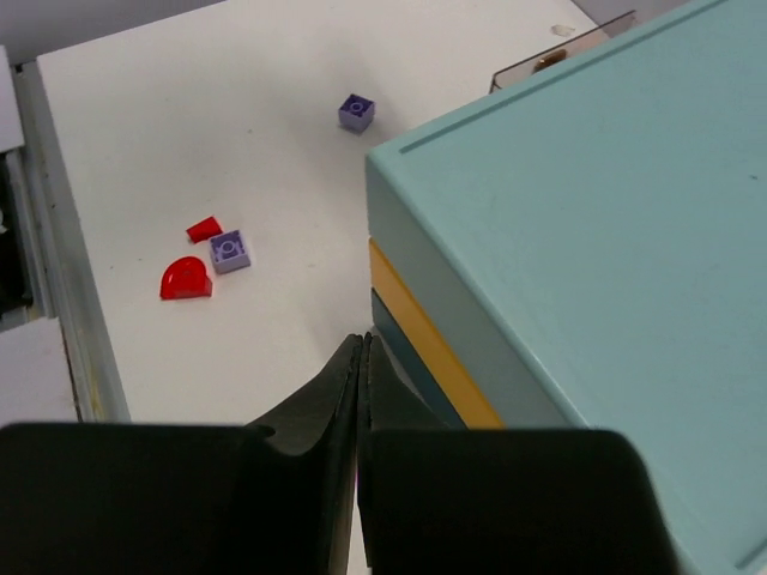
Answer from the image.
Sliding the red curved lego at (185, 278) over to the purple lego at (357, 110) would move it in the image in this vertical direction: up.
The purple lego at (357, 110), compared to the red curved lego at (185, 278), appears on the right side in the image.
